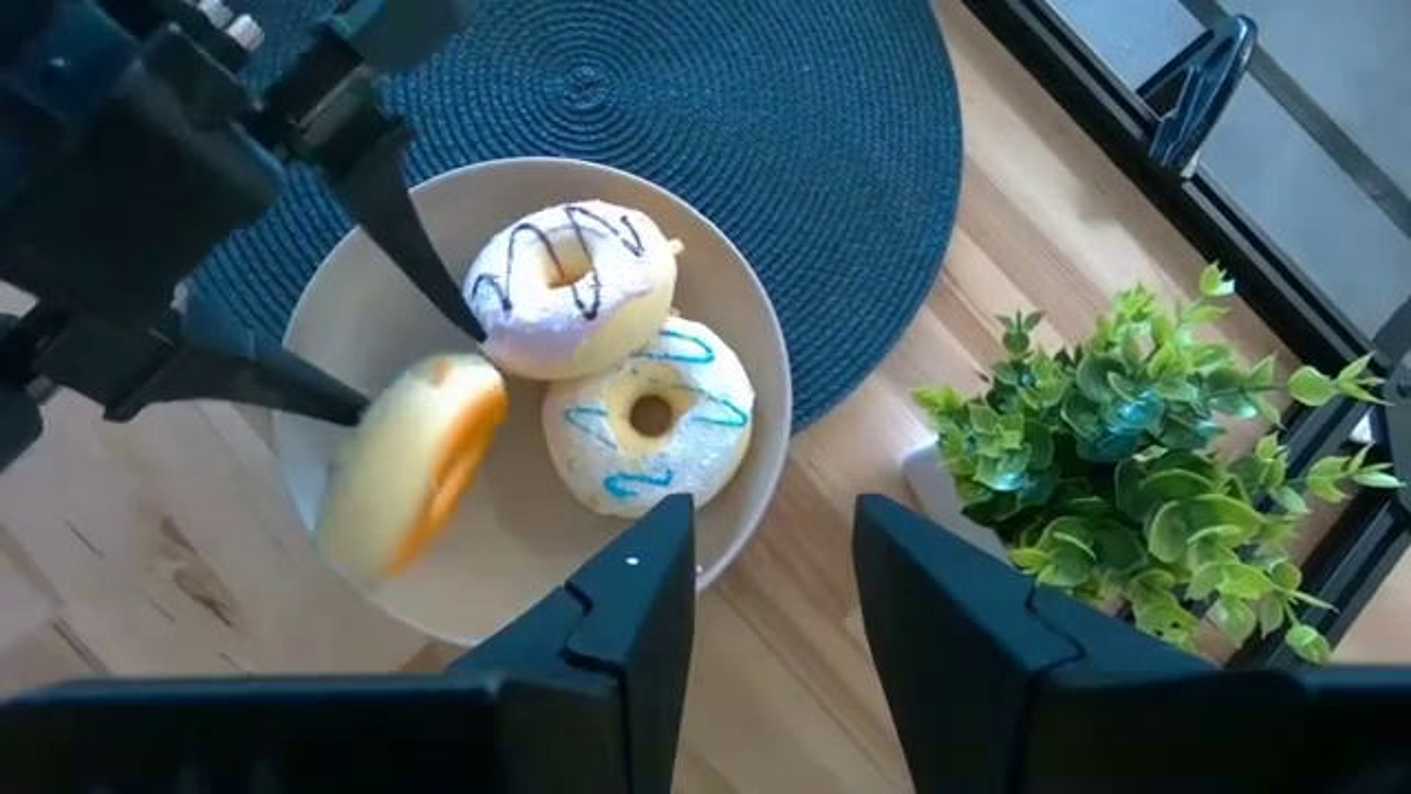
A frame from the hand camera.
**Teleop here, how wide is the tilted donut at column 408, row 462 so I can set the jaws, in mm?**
38 mm, roughly.

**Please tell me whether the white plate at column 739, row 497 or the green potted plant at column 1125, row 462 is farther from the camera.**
The white plate lies farther out.

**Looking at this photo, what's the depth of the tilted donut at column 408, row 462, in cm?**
Looks like 22.0 cm.

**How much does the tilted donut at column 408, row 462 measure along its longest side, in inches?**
Probably 3.1 in.

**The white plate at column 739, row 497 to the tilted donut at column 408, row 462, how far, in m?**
Estimated: 0.128 m.

